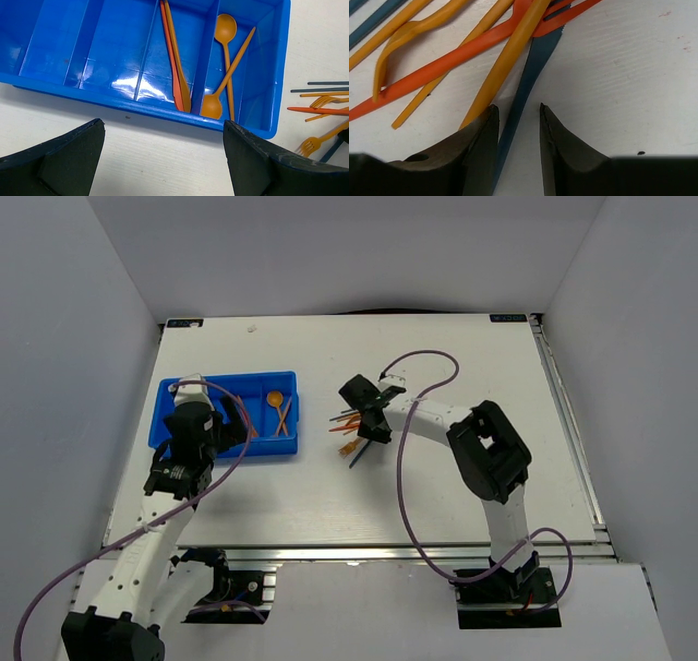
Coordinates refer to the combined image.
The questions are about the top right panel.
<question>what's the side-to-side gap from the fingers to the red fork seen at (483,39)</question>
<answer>Left 1.7cm.</answer>
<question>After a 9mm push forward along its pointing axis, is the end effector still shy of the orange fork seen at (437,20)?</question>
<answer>Yep.</answer>
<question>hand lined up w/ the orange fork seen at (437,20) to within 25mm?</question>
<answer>Nope.</answer>
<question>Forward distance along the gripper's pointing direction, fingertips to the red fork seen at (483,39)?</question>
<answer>1.7cm.</answer>
